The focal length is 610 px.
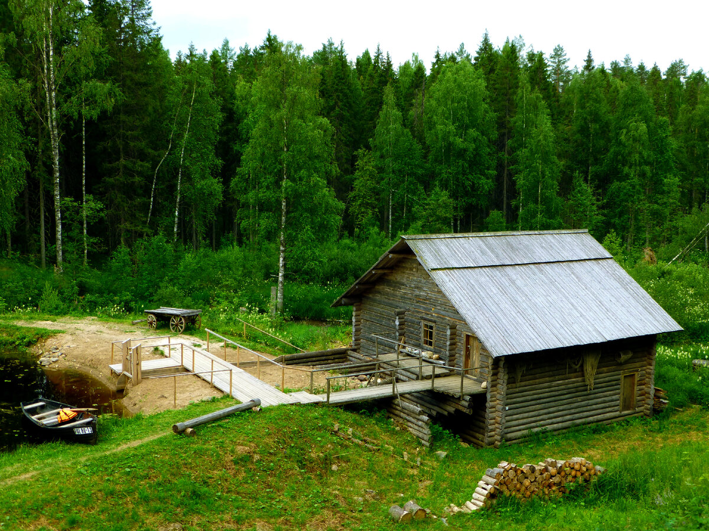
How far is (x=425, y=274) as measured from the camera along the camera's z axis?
21.4 m

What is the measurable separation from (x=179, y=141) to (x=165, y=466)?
34.3 m

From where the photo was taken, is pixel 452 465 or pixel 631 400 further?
pixel 631 400

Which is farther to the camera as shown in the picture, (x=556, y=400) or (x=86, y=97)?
(x=86, y=97)

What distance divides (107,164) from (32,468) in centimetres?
3133

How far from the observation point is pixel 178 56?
2058 inches

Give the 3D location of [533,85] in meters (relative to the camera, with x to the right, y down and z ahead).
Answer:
(17.95, -18.07, 60.97)

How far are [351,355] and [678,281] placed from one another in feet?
65.8

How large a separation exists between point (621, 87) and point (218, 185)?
4305cm

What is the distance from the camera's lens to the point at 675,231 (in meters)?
53.2

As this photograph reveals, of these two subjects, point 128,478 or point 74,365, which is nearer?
point 128,478

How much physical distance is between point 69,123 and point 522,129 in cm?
3516

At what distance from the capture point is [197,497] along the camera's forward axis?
12805 millimetres

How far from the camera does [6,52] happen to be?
38.7 m

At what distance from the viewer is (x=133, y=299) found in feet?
115

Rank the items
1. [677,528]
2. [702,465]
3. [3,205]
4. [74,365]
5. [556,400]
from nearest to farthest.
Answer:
[677,528] → [702,465] → [556,400] → [74,365] → [3,205]

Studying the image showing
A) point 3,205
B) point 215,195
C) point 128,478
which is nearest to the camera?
point 128,478

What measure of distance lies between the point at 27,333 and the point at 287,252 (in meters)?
13.8

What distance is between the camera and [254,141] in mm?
34188

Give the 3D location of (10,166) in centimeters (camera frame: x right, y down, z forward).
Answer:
(-1876, -543, 3319)

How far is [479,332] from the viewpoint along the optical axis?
18203mm

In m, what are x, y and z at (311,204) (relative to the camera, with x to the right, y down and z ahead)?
(-2.46, -3.46, 34.47)

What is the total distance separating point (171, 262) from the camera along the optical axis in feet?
124
